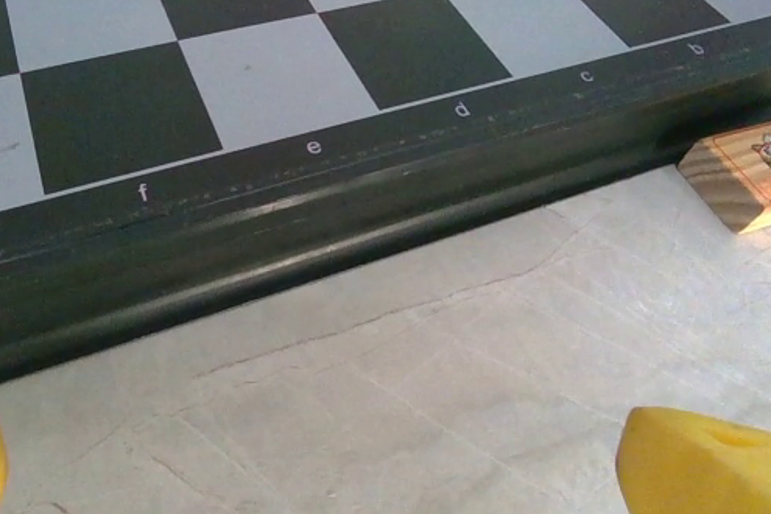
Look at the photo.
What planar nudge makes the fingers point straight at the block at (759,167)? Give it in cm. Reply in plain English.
About 14 centimetres to the right and 0 centimetres up.

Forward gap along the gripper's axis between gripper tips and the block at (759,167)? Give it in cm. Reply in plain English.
About 10 centimetres, forward only.

